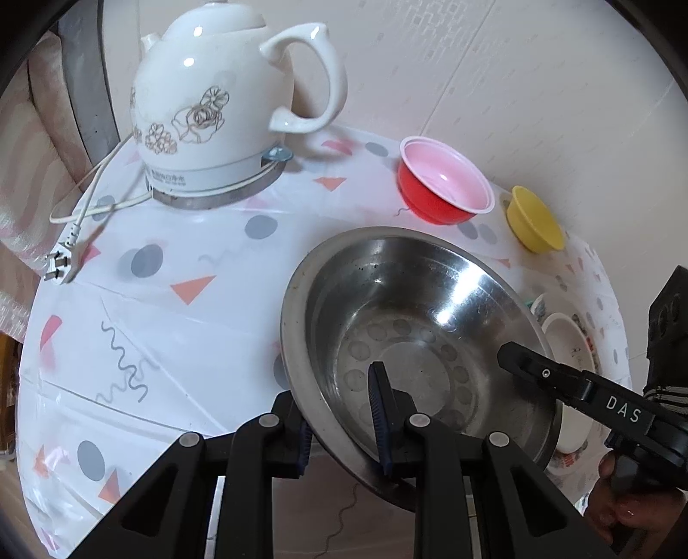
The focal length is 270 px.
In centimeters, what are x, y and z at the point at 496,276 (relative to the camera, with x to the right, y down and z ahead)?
(11.6, -1.8, 17.4)

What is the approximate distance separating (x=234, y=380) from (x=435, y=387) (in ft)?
0.423

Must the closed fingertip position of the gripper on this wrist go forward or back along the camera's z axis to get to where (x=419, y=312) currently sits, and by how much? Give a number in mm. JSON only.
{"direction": "forward", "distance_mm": 47}

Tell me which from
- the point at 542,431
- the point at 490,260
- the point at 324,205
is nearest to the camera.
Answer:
the point at 542,431

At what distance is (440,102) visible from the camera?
0.257m

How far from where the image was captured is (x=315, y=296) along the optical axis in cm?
12.5

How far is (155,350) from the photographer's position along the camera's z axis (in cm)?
14.5

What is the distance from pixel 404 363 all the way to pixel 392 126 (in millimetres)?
310

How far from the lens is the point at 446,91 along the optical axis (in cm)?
23.9

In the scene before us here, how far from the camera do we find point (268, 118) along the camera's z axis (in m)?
0.161

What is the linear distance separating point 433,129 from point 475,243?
0.178 metres

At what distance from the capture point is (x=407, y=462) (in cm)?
6.4

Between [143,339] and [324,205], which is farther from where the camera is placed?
[324,205]

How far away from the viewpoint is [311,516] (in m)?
0.126

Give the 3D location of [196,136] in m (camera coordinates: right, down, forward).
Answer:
(-0.100, -0.114, 0.137)

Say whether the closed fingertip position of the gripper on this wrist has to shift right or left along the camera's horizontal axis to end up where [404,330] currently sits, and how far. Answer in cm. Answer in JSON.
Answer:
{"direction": "right", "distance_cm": 4.2}

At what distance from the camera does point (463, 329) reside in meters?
0.176

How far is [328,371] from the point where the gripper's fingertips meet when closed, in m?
0.011

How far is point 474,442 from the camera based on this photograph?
0.068 m

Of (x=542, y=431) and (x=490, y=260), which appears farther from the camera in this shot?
(x=490, y=260)

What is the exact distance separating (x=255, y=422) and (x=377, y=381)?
49 millimetres

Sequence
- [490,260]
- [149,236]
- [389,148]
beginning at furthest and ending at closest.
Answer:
[389,148] > [490,260] > [149,236]

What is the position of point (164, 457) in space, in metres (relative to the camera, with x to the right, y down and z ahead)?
(-0.051, 0.046, 0.054)

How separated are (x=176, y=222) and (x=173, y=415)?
154 mm

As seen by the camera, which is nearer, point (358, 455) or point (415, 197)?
point (358, 455)

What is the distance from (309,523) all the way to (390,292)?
16.4 centimetres

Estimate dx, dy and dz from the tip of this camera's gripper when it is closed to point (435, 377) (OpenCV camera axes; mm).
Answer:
(62, 16, 30)
